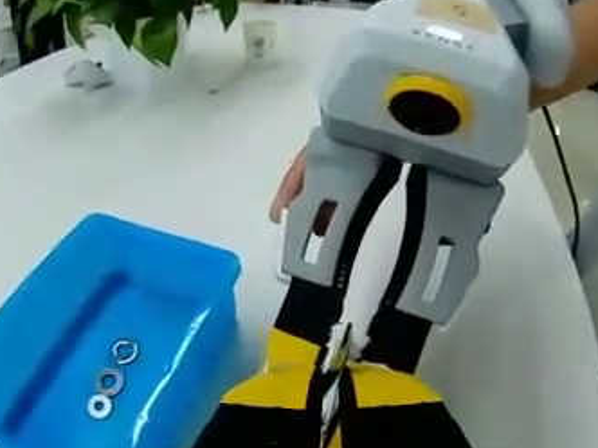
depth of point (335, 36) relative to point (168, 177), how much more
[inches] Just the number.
23.1

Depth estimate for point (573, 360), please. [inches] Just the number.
8.3

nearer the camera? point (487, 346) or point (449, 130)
point (449, 130)

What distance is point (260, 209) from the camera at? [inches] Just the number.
13.6

